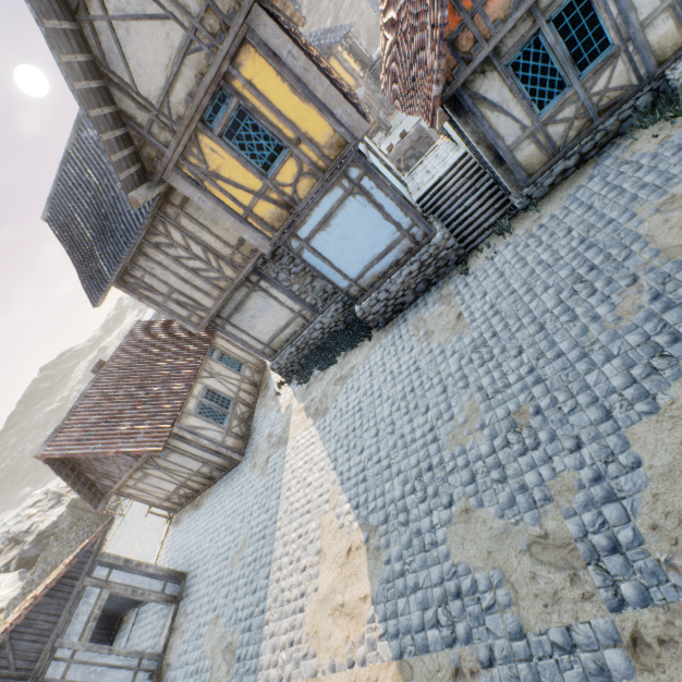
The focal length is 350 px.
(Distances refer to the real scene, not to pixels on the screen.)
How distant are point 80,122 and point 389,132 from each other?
63.1 ft

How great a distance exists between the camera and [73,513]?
2618 cm

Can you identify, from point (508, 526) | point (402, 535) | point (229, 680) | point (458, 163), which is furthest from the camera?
point (458, 163)

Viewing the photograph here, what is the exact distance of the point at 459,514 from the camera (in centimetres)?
570

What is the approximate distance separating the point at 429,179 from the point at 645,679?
35.0 feet

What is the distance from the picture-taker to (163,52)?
22.4 ft

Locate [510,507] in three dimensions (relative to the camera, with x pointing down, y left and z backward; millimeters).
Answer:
(2451, -2495, -5165)

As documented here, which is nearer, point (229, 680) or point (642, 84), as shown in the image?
point (642, 84)

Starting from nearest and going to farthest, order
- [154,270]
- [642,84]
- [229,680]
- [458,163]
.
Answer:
[642,84] < [229,680] < [458,163] < [154,270]

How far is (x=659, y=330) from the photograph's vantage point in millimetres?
4893

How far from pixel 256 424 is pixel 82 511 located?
885 inches

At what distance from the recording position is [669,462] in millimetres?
4089

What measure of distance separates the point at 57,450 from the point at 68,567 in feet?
12.4

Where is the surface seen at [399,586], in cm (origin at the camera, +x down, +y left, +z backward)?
(410, -97, -584)

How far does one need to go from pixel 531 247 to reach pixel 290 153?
229 inches

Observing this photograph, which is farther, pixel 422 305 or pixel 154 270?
pixel 154 270

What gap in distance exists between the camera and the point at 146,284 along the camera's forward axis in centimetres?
1109

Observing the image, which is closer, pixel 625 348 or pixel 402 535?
pixel 625 348

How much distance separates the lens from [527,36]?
6535 millimetres

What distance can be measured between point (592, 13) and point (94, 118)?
950cm

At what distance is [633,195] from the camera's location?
6380mm

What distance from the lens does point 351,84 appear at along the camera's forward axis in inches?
1004

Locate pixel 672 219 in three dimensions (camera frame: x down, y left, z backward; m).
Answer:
(-1.94, -5.29, -5.59)
